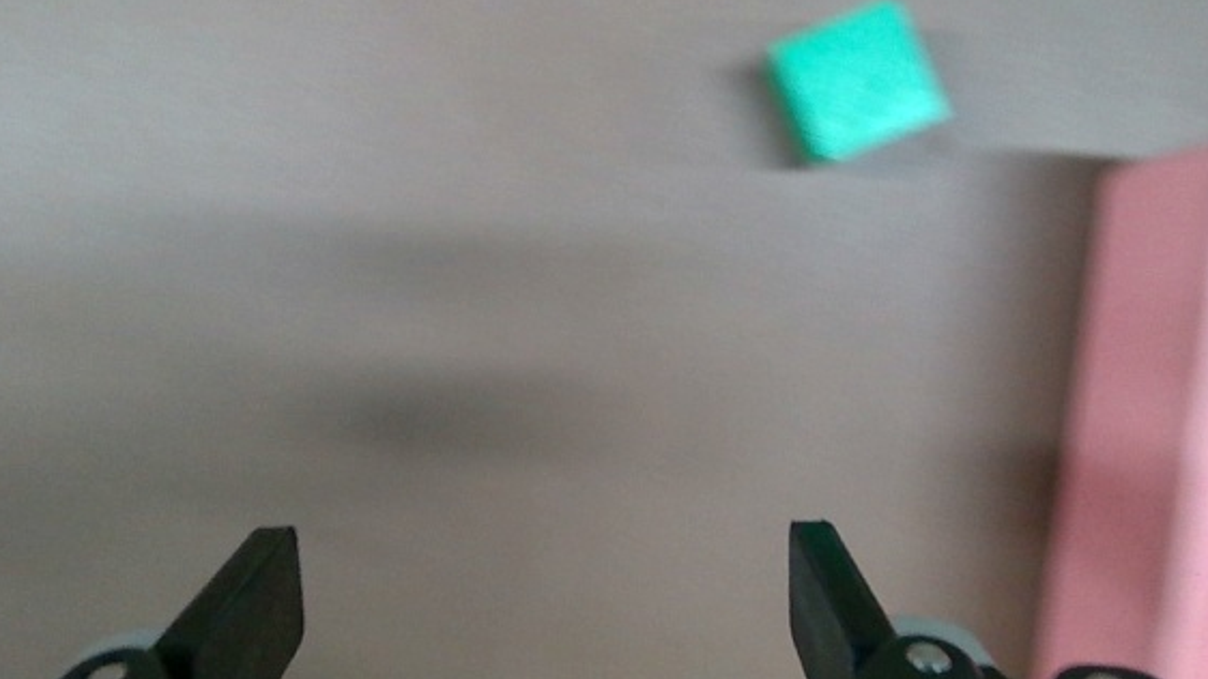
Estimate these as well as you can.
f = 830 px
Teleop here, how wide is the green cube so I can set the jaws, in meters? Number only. 0.055
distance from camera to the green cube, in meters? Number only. 0.310
